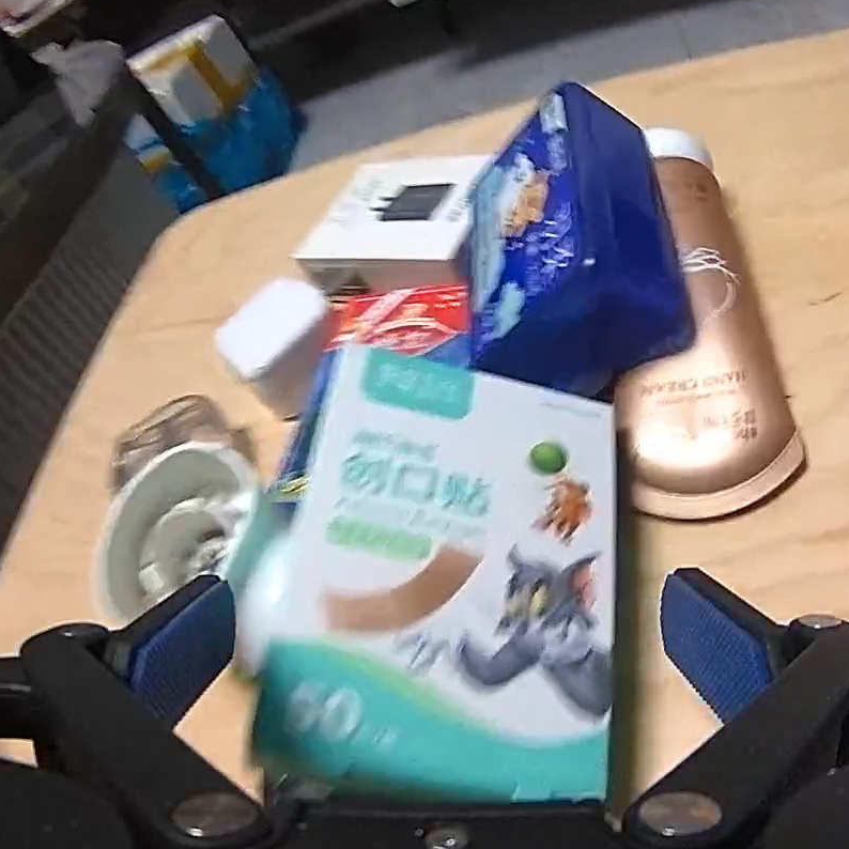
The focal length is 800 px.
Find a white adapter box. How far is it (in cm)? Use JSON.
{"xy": [390, 219], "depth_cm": 29.7}
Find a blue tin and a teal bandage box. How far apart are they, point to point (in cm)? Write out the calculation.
Blue tin: pixel (581, 242), depth: about 19.6 cm
Teal bandage box: pixel (444, 583), depth: about 15.6 cm
Difference across the image: about 8.3 cm
Depth difference = 19.6 - 15.6 = 4.0 cm
Distance = sqrt(difference across the image^2 + depth difference^2) = sqrt(8.3^2 + 4.0^2) = 9.2 cm
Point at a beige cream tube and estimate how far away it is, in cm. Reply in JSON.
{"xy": [709, 379], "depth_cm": 20.3}
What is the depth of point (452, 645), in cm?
14.8
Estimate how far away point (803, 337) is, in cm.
21.7
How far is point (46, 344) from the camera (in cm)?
49.8
